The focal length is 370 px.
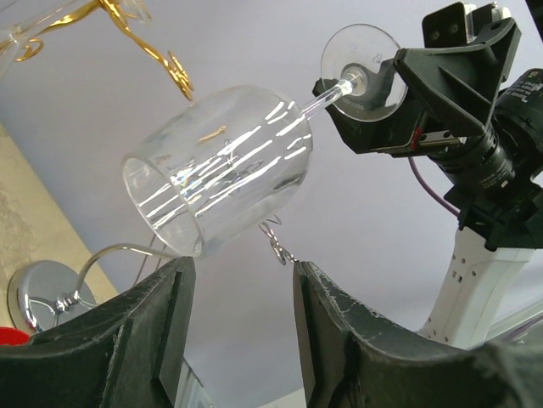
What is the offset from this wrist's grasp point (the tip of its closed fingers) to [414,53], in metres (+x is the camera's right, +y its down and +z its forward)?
(0.101, -0.119, 0.082)

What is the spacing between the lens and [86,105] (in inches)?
27.14

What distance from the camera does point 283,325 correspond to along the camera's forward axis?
77.7cm

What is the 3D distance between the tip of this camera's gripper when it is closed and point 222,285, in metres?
0.63

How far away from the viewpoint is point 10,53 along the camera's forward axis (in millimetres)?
248

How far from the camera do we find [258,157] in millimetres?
173

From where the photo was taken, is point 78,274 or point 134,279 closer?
point 78,274

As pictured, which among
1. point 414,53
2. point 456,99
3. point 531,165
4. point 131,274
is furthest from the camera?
point 131,274

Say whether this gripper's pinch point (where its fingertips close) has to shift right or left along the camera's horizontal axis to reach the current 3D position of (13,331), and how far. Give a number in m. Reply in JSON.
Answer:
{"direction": "left", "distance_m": 0.161}

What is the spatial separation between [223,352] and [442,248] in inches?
20.06

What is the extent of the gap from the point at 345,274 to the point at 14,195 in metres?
0.61

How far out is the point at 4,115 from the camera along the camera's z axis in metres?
0.68

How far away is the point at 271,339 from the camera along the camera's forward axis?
781 mm

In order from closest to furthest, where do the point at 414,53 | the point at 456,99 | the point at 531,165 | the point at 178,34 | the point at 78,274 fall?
the point at 414,53
the point at 456,99
the point at 531,165
the point at 78,274
the point at 178,34

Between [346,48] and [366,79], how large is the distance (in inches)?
1.03

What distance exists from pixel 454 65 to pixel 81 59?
66.6 centimetres

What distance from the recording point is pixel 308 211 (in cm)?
73.0

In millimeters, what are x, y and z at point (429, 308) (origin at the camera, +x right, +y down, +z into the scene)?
(335, 221, 776)

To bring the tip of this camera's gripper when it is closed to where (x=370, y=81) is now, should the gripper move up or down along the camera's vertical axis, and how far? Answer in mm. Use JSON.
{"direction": "up", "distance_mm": 111}

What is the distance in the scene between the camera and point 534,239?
363 millimetres

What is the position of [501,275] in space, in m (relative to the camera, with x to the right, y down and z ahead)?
(0.245, 0.076, 0.390)

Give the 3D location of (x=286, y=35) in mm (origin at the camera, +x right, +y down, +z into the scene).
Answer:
(27, -315, 683)

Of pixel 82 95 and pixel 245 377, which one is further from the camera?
pixel 245 377

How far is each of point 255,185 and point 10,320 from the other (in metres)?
0.44

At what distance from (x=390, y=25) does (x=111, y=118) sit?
0.56 m

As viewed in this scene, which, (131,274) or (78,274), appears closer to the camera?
(78,274)

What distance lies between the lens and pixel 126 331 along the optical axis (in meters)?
0.07
